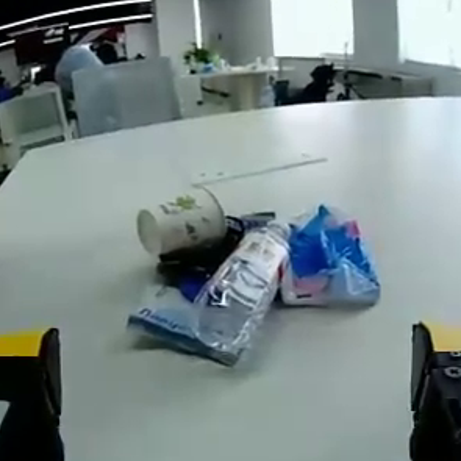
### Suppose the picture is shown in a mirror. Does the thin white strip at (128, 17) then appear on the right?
yes

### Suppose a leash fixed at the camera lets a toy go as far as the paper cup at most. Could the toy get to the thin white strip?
no

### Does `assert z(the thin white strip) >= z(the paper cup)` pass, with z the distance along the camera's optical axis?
yes

